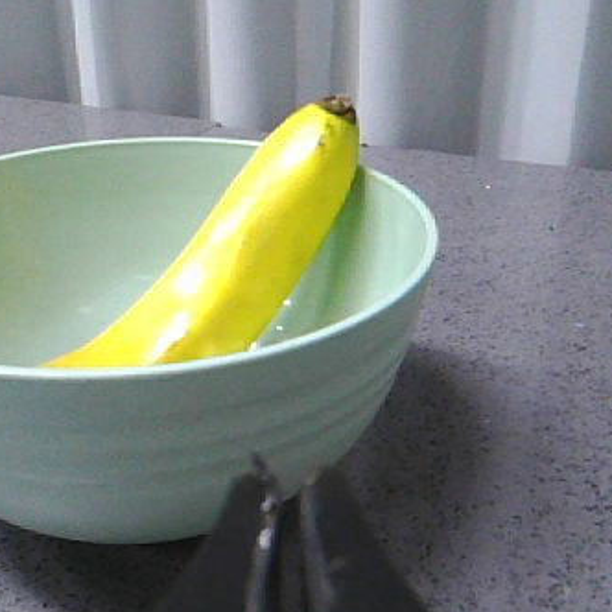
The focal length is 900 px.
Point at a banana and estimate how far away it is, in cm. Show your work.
Location: (220, 294)
Edge pixels: (196, 231), (277, 311)
Size in pixels = √((277 - 196)² + (311 - 231)²) = 114 px
Physical size ≈ 4.3 cm
Distance = focal length × physical size / size in pixels = 900 × 4.3 / 114 = 33.9 cm
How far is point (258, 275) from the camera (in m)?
0.331
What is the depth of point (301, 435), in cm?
24.3
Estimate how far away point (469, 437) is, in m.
0.353
